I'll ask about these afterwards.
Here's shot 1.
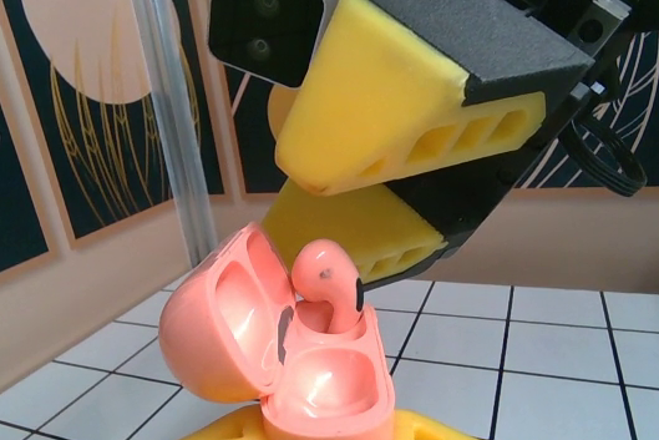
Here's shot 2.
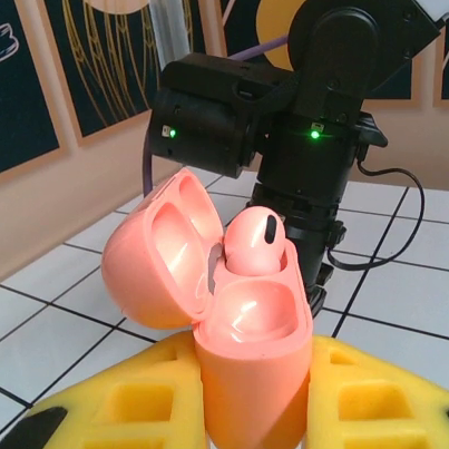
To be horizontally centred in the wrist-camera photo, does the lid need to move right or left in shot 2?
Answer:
right
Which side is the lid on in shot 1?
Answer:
left
